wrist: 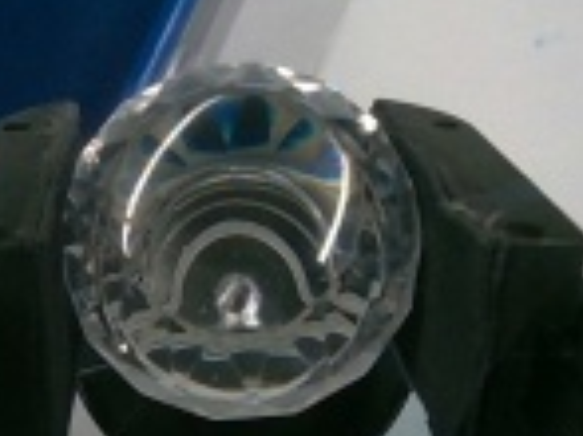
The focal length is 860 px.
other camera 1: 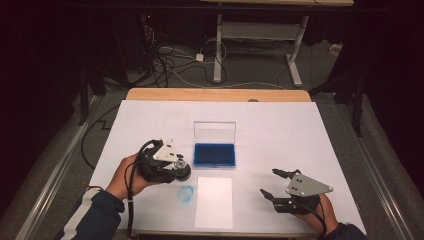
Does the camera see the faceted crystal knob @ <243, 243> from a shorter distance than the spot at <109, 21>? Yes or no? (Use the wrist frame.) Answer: Yes
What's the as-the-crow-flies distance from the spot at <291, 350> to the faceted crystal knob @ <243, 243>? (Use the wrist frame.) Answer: 1.3 cm
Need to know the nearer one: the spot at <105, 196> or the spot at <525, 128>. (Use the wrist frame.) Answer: The spot at <105, 196>
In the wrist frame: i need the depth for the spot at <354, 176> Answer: 9.5 cm
